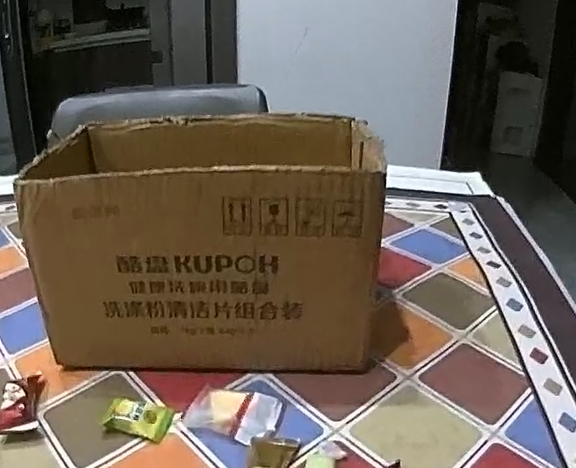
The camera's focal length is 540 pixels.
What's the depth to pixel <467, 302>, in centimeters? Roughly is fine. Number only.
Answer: 46
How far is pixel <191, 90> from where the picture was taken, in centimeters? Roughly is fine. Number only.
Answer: 85
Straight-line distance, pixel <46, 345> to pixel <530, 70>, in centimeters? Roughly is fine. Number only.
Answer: 377
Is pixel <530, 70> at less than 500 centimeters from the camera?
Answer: yes
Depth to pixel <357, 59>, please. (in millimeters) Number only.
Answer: 1456
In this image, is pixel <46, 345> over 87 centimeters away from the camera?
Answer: no
